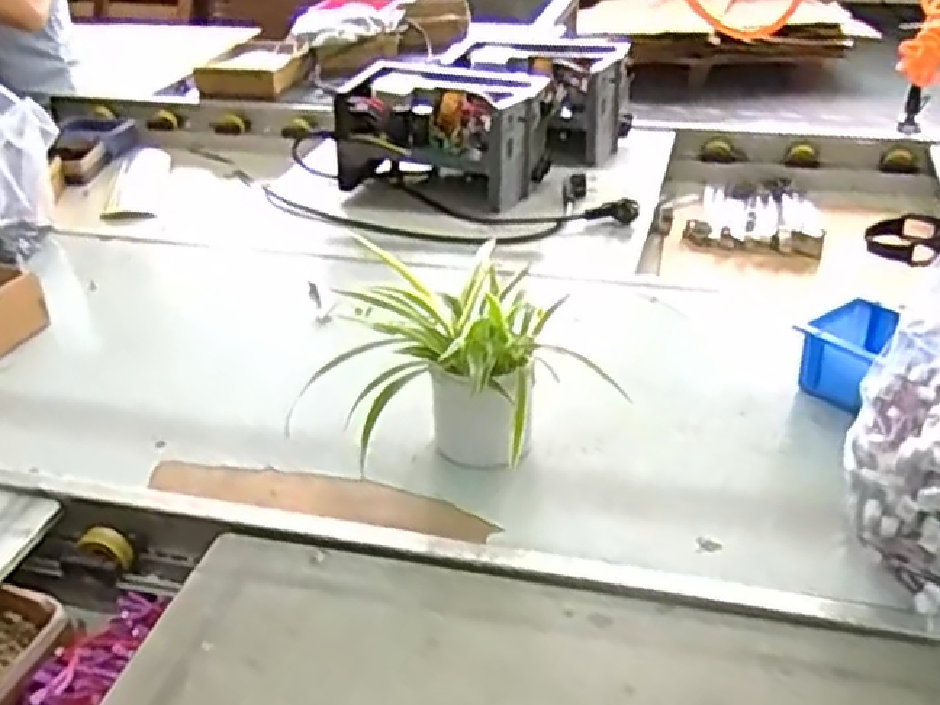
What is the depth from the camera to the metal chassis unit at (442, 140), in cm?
147.3
